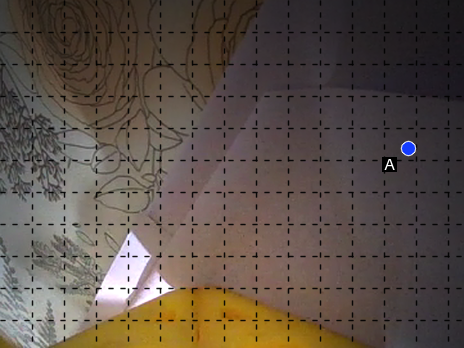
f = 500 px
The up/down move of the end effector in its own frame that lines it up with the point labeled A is 45 millimetres up.
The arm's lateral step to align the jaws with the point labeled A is 23 millimetres right.
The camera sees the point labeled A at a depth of 57 millimetres.
